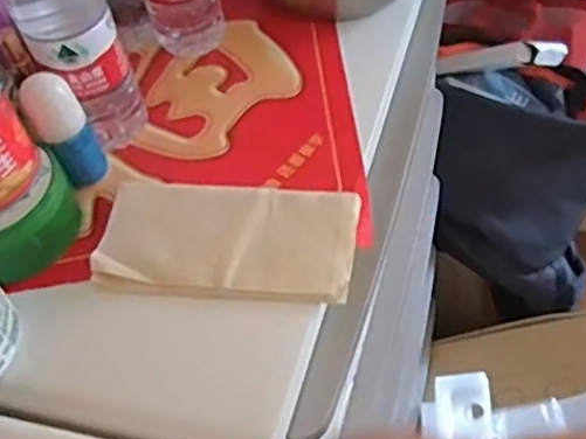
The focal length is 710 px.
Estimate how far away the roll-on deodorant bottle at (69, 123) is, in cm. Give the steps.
Edge pixels: (29, 75), (98, 182)
Real size ≈ 9.3 cm
Size in the image = √((98 - 29)² + (182 - 75)²) = 127 px
Depth = focal length · real size / size in the image = 710 · 9.3 / 127 = 52.0 cm
